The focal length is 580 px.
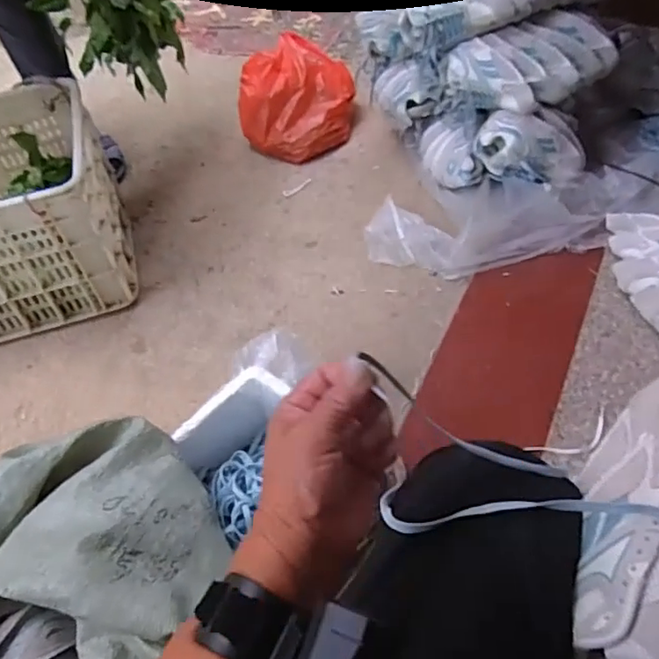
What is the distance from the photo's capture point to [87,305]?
1.15 meters

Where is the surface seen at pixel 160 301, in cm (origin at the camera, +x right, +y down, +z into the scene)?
(-34.7, -5.7, 119.5)

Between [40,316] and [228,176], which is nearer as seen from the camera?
[40,316]

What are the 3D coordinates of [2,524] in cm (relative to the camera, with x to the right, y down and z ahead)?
(-40.7, 24.2, 72.4)

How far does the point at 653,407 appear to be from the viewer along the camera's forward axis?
0.46 meters

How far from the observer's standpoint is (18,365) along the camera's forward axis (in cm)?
111.5

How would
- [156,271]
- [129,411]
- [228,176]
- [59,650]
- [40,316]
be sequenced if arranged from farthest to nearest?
[228,176]
[156,271]
[40,316]
[129,411]
[59,650]

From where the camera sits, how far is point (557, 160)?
120.0 cm

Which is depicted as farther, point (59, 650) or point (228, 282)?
point (228, 282)

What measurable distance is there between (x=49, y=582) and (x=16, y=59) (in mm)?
1230

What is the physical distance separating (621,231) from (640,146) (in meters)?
0.34

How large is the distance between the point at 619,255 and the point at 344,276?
1.740ft

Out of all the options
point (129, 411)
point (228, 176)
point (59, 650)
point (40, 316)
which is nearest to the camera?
point (59, 650)

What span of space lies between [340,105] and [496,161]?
0.45 meters

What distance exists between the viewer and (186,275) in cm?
123.5

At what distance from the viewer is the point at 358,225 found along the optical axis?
124.6 centimetres

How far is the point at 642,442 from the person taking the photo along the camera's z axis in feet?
1.47

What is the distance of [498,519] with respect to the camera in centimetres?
40.6

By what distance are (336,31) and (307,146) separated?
0.65 meters

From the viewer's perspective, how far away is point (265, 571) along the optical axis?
1.003 feet

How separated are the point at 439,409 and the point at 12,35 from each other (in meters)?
1.23

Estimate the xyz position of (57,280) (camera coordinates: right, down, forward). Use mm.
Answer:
(-506, -91, 1084)

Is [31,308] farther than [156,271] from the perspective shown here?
No
